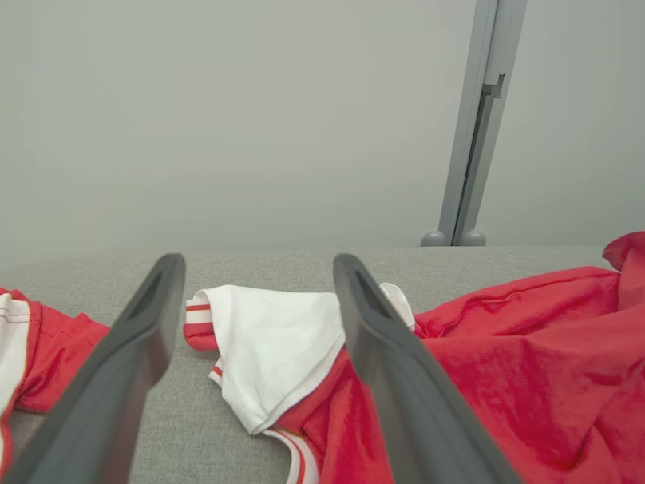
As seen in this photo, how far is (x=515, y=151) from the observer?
2.213ft

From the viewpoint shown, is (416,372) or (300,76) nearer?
(416,372)

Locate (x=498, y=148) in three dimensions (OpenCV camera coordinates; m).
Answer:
(0.283, -0.152, 0.670)

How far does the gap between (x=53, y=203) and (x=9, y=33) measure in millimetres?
284

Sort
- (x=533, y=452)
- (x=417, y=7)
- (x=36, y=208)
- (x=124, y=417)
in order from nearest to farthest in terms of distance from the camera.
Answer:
(x=124, y=417), (x=533, y=452), (x=417, y=7), (x=36, y=208)

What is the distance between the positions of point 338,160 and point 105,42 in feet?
1.33

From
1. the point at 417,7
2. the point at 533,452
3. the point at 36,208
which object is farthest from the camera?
the point at 36,208

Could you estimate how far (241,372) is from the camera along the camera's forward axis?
22.1cm

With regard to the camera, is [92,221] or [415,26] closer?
[415,26]

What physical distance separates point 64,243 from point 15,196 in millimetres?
119

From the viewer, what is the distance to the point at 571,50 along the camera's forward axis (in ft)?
1.99

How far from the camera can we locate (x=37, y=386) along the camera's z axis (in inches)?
8.45

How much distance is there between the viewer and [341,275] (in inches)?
4.04

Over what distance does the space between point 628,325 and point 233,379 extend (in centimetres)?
21.8

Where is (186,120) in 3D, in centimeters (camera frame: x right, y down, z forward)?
(-22.0, -19.8, 60.7)

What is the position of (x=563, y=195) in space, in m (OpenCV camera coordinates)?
(0.409, -0.080, 0.717)

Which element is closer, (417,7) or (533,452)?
(533,452)

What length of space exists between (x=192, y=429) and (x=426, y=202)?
1.905ft

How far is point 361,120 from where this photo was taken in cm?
63.1

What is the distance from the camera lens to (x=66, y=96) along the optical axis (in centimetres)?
57.2

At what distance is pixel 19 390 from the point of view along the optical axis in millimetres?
207

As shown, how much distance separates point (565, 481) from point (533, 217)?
62.7 cm

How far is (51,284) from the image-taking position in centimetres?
35.7
